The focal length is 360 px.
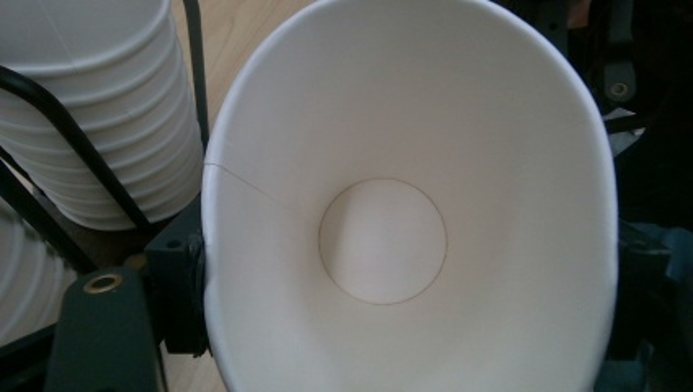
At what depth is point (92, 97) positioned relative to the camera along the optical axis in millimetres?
132

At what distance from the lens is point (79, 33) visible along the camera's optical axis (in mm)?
117

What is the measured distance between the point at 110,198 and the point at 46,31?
9.1 cm

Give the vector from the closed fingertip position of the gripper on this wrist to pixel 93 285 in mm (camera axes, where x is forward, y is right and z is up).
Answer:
(-47, -56, -14)

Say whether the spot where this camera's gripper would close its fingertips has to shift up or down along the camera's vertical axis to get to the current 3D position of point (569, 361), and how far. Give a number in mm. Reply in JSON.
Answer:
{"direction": "down", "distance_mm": 30}

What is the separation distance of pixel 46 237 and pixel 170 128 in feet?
0.228

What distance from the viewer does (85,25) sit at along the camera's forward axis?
117mm

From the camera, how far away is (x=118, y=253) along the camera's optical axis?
20.0 cm

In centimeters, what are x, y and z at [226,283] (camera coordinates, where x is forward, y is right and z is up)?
(7.4, -2.5, -1.8)

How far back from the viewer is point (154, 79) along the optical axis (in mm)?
151

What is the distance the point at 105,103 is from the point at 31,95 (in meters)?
0.024

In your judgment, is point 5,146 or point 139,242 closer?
point 5,146

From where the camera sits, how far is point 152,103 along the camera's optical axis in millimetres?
156

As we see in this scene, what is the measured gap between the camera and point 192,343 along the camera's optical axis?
7.1 centimetres

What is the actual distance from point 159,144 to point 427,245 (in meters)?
0.136

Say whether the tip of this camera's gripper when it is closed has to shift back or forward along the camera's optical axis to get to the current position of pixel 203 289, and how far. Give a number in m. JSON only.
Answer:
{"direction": "back", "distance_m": 0.041}

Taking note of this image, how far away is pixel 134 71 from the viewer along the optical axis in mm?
139

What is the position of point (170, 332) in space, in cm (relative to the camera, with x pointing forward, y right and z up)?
(7.0, -3.5, -2.7)

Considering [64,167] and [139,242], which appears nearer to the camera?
[64,167]

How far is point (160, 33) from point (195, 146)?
0.251ft

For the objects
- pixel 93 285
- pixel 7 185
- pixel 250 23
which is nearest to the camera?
pixel 93 285

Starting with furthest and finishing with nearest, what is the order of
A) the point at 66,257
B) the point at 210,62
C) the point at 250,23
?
the point at 250,23, the point at 210,62, the point at 66,257

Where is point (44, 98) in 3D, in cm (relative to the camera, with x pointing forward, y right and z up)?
(11.8, -10.2, 3.3)

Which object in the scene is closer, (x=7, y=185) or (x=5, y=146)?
(x=7, y=185)

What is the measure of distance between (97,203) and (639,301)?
219mm

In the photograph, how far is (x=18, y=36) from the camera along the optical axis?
0.109m

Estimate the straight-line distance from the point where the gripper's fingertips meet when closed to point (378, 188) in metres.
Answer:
0.038
